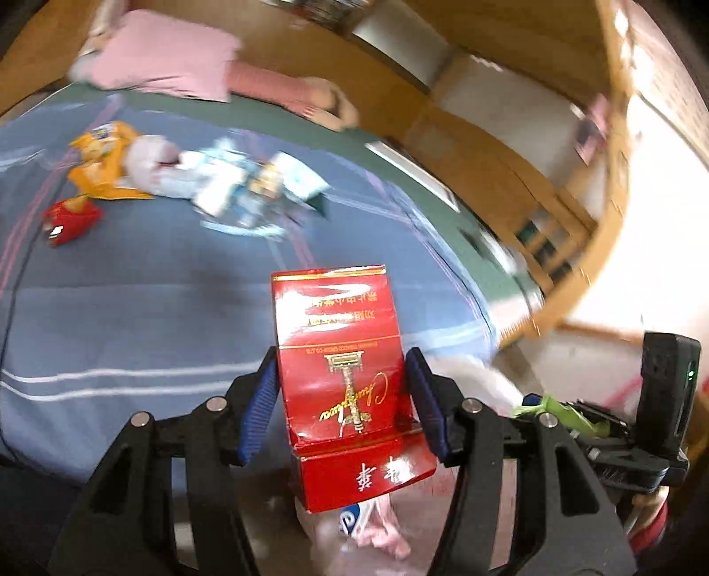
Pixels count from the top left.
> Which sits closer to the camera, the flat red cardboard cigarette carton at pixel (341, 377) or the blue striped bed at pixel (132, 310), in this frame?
The flat red cardboard cigarette carton
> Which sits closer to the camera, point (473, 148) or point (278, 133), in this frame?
Point (278, 133)
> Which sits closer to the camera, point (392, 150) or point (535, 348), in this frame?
Point (535, 348)
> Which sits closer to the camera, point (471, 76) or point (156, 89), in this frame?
Point (156, 89)
